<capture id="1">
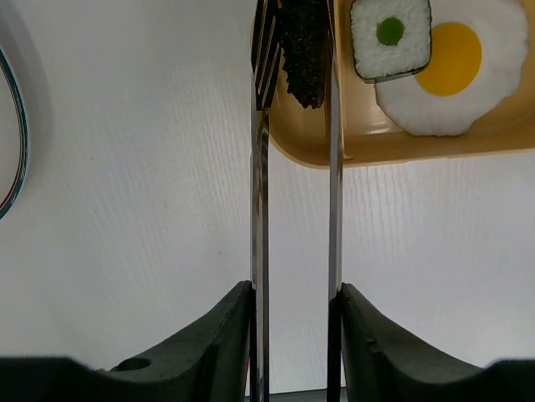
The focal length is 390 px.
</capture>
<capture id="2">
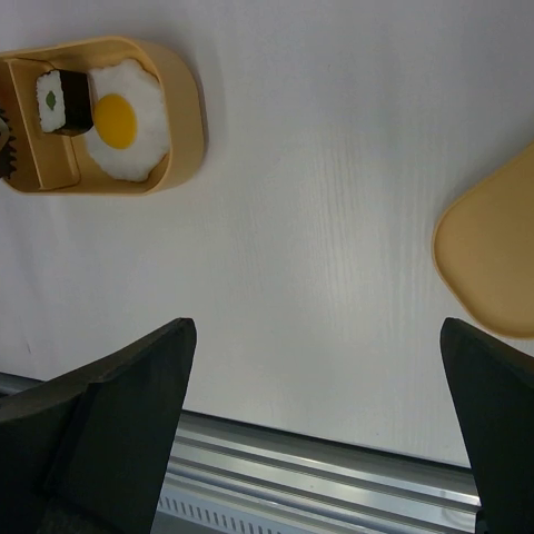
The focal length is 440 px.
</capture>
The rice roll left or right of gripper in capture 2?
Left
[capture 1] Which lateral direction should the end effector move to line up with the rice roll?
Right
